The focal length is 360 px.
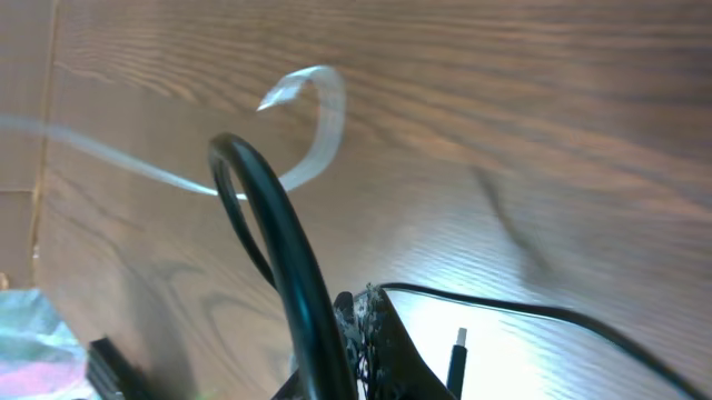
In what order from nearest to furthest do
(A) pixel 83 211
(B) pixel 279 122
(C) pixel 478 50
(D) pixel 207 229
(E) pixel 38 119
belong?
(C) pixel 478 50, (B) pixel 279 122, (D) pixel 207 229, (A) pixel 83 211, (E) pixel 38 119

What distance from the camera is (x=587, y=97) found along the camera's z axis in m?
0.20

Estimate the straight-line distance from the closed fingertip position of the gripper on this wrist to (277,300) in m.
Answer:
0.26

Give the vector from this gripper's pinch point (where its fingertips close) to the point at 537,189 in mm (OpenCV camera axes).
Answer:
(109, -40, 117)

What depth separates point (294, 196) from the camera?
0.32 metres

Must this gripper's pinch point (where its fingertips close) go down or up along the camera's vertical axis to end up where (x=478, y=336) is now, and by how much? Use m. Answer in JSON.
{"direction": "down", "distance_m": 0.054}

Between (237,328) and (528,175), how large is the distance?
1.022 ft

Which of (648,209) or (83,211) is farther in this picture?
(83,211)

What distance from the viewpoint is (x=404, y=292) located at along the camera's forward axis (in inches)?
10.30

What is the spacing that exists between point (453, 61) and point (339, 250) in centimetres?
16.4

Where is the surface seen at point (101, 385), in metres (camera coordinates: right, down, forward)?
(-0.356, 0.266, 0.508)

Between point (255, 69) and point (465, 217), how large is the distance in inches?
9.77

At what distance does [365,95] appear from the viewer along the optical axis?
0.28 m

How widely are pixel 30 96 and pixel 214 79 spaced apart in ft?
1.82

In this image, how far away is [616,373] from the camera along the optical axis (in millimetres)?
190

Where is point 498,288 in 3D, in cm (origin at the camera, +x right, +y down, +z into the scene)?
(9.1, 5.6, 22.4)

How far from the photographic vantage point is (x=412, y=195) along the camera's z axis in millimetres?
258

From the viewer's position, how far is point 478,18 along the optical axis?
230 millimetres

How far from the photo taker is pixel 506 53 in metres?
0.22

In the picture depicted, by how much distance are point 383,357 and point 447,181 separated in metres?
0.19

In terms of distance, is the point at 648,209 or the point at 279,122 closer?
the point at 648,209

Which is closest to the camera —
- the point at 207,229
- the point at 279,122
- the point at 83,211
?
the point at 279,122

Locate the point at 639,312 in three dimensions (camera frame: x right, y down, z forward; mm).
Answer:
(148, 59, 185)

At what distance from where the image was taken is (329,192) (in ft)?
0.99

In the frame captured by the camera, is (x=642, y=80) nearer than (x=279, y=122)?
Yes

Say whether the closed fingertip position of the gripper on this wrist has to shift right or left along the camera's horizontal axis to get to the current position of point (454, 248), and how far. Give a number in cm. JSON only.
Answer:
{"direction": "right", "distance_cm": 6.8}
